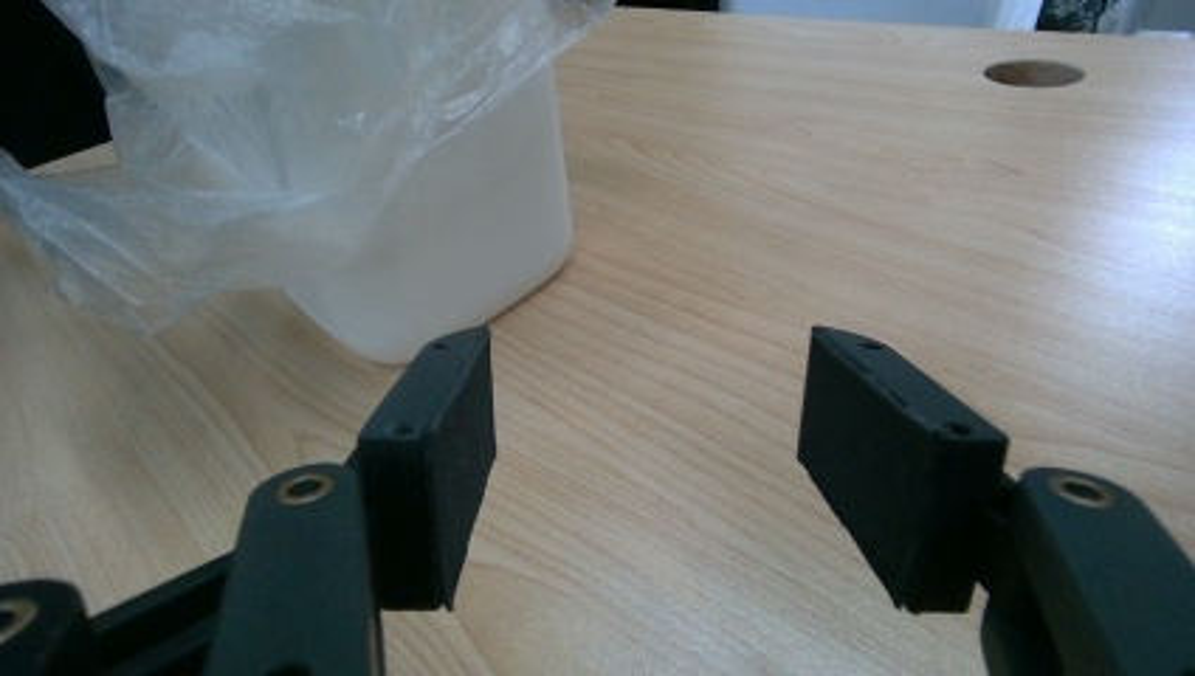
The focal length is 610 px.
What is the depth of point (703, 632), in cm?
13.7
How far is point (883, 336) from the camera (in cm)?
20.2
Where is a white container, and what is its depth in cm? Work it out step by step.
Location: (472, 240)
Endpoints: (351, 347), (558, 148)
Size in the image = √((558 − 351)² + (347 − 148)²) = 287 px
Physical size ≈ 10.2 cm
Depth = focal length × physical size ÷ size in the image = 610 × 10.2 ÷ 287 = 21.7 cm
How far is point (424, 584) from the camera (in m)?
0.075
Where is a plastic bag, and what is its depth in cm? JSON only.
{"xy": [283, 99], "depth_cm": 15.2}
